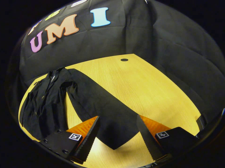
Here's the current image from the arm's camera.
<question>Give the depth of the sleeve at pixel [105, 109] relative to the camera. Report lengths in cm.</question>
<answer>Around 21.5 cm.</answer>
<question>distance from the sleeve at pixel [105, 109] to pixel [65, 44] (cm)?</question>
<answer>Around 72.8 cm.</answer>
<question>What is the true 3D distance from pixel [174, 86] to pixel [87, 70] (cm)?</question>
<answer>Around 48.1 cm.</answer>
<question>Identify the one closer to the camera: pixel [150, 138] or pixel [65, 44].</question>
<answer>Pixel [150, 138].</answer>
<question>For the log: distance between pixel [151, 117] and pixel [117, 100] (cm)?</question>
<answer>Around 11.9 cm.</answer>
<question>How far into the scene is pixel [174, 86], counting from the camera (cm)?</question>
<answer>Around 26.4 cm.</answer>
